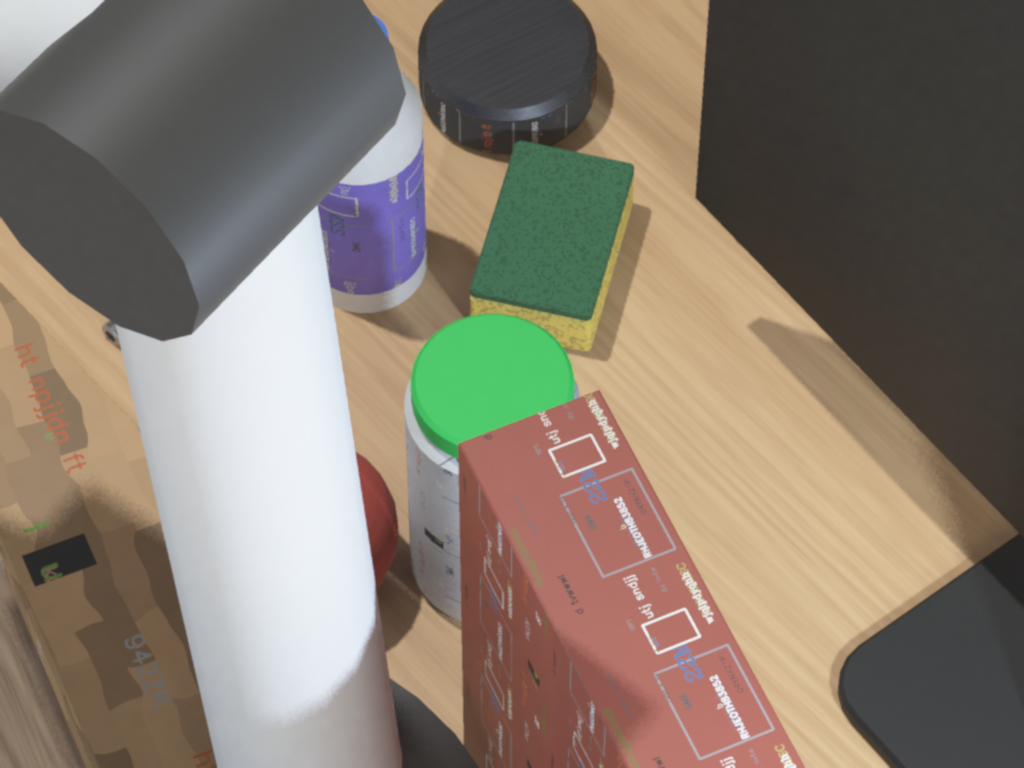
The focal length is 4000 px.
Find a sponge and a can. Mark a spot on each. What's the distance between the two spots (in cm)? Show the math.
Sponge: at (554, 240), depth ≈ 183.3 cm
Can: at (507, 71), depth ≈ 188.2 cm
Offset in the image plane ≈ 8.4 cm
Depth offset = 188.2 - 183.3 = 4.9 cm
Distance = sqrt(offset in the image plane^2 + depth offset^2) = sqrt(8.4^2 + 4.9^2) = 9.7 cm
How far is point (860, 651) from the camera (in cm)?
174.3
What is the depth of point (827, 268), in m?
1.704
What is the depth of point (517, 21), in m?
1.898
